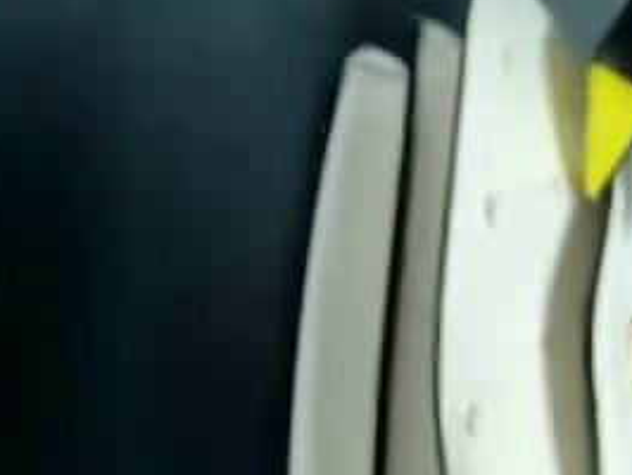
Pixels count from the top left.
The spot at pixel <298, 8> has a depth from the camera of 17.4 cm.
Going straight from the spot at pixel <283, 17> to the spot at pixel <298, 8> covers 0.9 cm.
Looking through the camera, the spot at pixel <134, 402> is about 11.5 cm away.
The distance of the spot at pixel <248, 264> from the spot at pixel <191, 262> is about 1.7 cm.
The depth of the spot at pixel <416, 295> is 15.1 cm.
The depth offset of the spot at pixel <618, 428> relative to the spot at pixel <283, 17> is -5.4 cm.
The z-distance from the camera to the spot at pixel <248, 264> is 14.1 cm.
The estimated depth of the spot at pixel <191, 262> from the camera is 13.3 cm.
